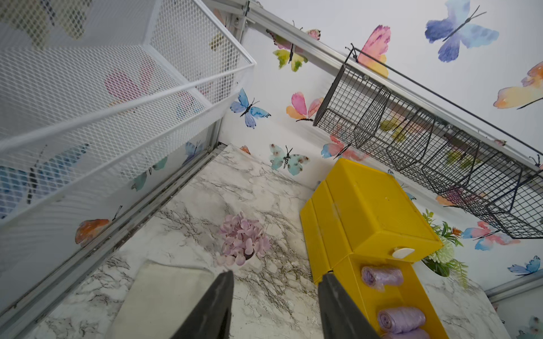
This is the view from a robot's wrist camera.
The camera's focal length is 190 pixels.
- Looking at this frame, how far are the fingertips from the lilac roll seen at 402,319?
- 41.8 cm.
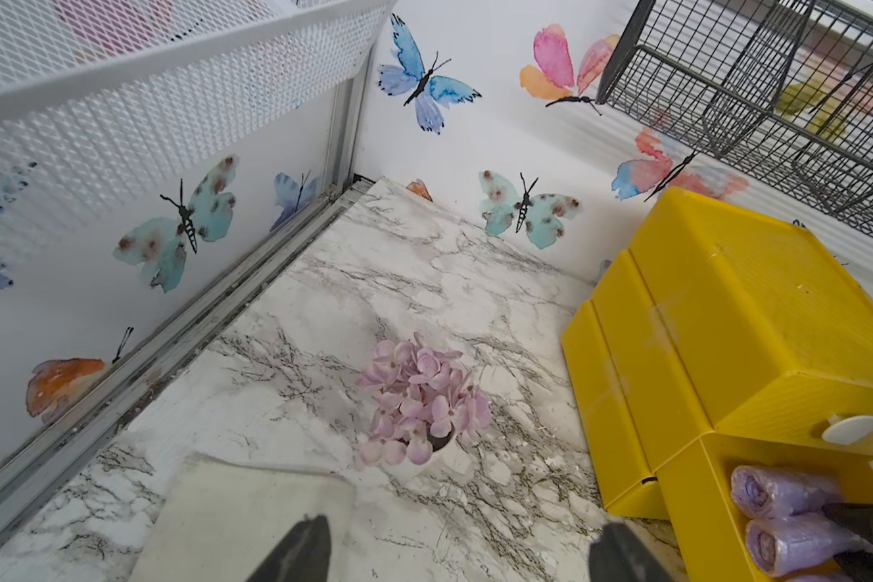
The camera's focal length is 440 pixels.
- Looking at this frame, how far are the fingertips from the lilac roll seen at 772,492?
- 37.2 cm.
